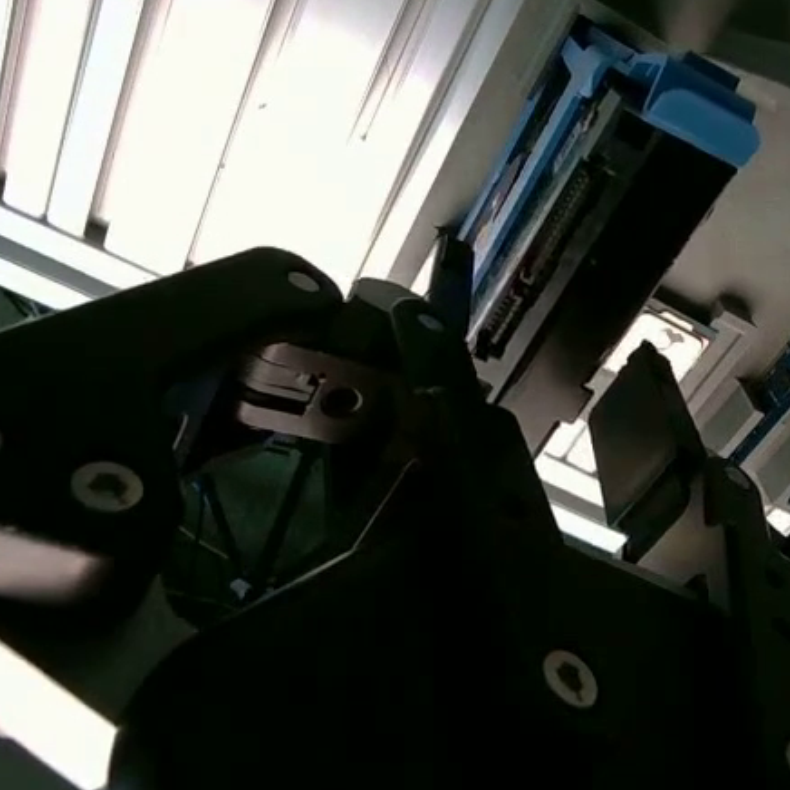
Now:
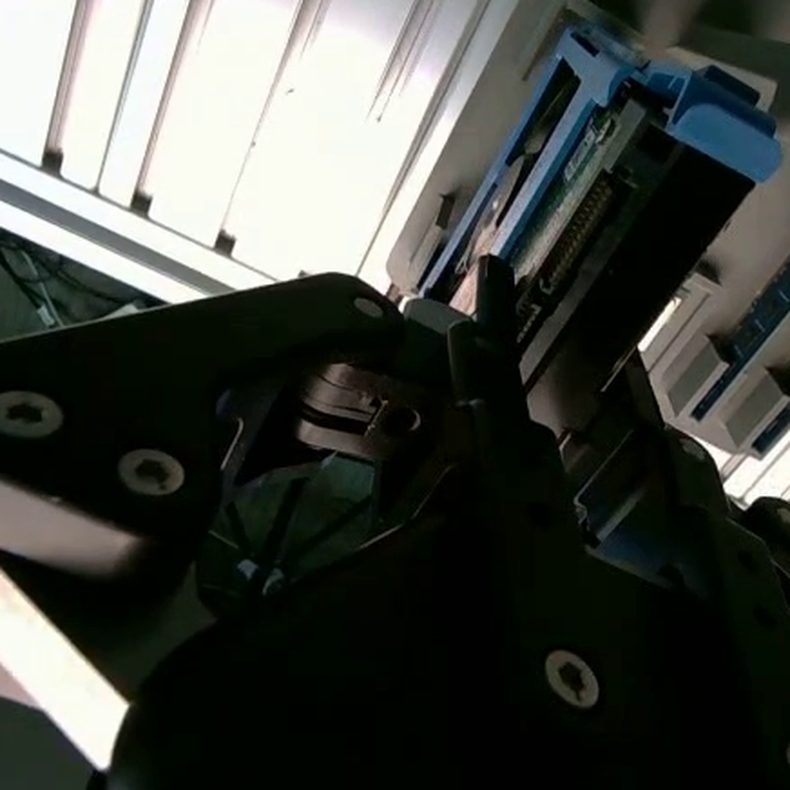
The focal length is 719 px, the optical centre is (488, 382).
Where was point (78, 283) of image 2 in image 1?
hidden
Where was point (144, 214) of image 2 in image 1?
[99, 245]
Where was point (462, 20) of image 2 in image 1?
[460, 22]
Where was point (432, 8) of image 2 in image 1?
[425, 7]
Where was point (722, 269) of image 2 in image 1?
[753, 304]
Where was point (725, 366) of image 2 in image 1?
[760, 416]
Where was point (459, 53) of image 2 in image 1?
[455, 62]
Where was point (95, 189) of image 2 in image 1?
[42, 216]
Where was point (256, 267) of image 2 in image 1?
hidden
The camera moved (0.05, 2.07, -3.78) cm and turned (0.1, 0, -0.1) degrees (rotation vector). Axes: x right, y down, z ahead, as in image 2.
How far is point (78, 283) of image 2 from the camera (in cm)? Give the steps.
Match in image 1: hidden, so can't triangulate
Depth ~ 124.2 cm
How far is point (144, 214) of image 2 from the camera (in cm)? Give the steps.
Match in image 1: (99, 245)
Lens distortion: small
With the camera's turn undone = (99, 245) rotated by (-0.1, 0, 0.1) degrees = (99, 246)
Disparity in x = 99 - 144 = -45 px
Pixels from centre = 99 - 488 = -389 px
Depth = (focal length * move right - pixels from centre * move ahead) / disparity = (719 * 0.05 - (-389) * (-3.78)) / (-45) = (35.95 - 1470.42) / (-45) = -1434.47 / (-45) = 31.9 cm
